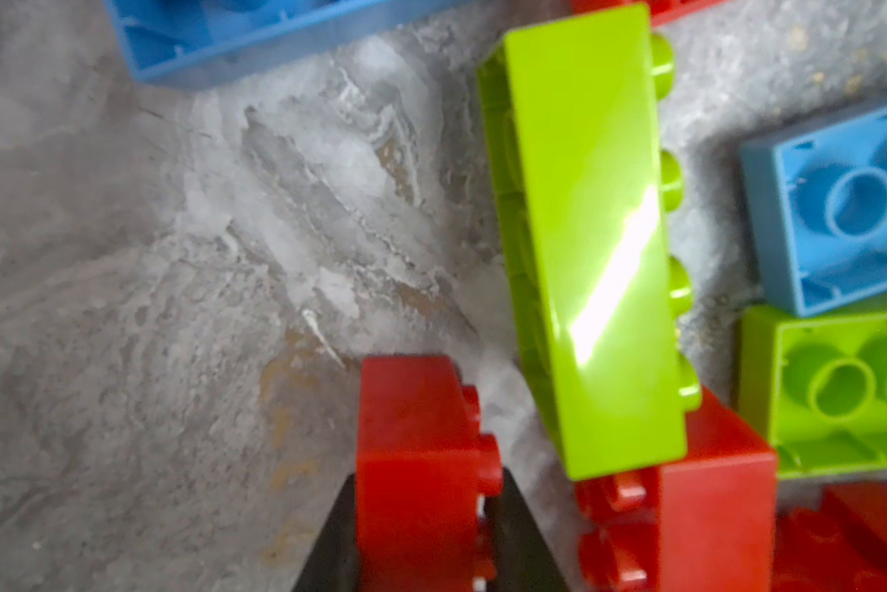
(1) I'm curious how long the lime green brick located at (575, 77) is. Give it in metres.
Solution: It comes to about 0.064 m.
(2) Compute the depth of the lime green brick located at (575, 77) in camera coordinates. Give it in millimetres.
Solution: Close to 63 mm.
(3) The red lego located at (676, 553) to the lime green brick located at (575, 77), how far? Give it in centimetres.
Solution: Roughly 7.5 cm.
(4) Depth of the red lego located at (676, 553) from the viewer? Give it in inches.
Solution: 3.1 in, roughly.
